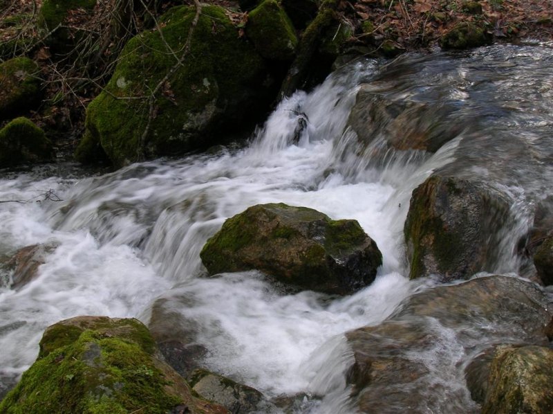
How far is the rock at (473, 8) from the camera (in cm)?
985.9
